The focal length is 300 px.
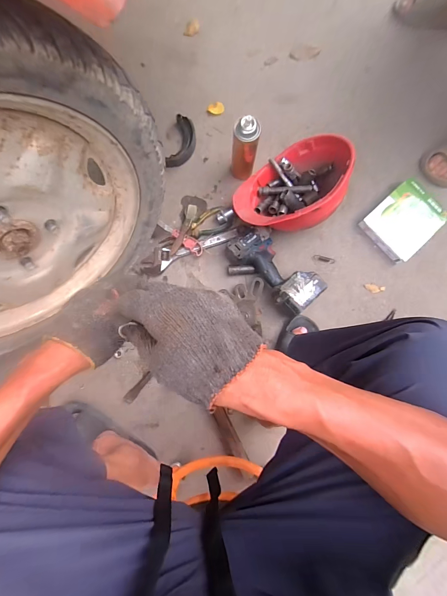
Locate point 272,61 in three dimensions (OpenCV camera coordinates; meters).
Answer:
(0.137, -0.666, 0.829)

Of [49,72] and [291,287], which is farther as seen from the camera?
[291,287]

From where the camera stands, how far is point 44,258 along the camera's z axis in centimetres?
45.9

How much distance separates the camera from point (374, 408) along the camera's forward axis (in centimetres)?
23.8

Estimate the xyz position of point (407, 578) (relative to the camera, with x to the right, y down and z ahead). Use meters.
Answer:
(0.481, 0.733, 0.770)

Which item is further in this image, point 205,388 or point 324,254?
point 324,254

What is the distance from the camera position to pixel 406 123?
0.79 meters

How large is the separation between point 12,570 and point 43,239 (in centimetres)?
40.8

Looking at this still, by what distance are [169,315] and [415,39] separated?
1.12 meters

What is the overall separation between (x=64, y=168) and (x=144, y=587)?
0.52 metres

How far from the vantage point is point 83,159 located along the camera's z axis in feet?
1.29

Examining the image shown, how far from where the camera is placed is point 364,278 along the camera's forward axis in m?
0.78

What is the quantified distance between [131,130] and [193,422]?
2.141 feet

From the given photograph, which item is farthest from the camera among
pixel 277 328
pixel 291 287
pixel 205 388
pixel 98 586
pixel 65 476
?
pixel 277 328

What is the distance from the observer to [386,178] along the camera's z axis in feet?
2.59

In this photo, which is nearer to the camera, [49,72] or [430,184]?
[49,72]

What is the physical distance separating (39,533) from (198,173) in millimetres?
782

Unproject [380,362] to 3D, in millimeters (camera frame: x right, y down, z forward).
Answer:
(159, 65, 300)

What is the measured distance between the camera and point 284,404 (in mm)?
229

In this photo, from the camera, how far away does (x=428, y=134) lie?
0.76 metres

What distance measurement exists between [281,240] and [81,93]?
0.57 metres

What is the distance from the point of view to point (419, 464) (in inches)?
8.62

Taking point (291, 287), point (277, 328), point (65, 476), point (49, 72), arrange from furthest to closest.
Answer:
point (277, 328) → point (291, 287) → point (65, 476) → point (49, 72)
